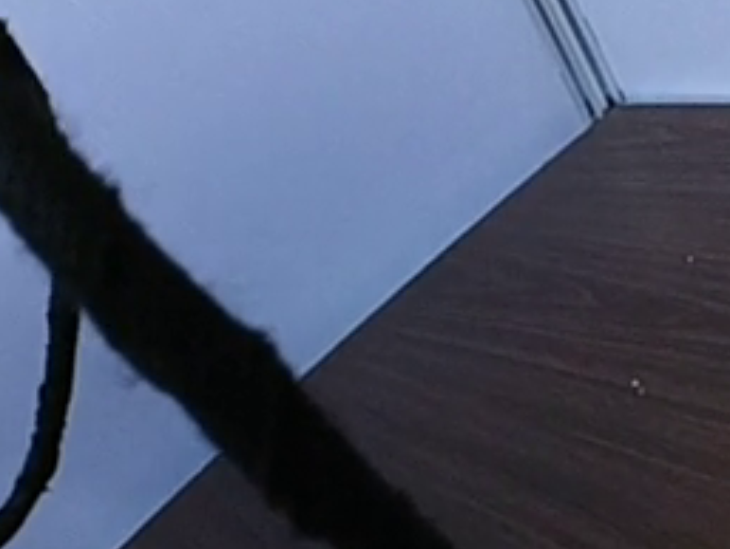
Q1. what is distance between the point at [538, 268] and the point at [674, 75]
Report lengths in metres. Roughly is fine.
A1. 0.26 metres

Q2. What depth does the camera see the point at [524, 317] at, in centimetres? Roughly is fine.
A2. 60 centimetres

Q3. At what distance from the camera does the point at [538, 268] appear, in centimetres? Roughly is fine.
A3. 64 centimetres

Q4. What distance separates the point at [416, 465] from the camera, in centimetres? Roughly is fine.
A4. 53 centimetres

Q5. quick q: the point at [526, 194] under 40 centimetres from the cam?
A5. no

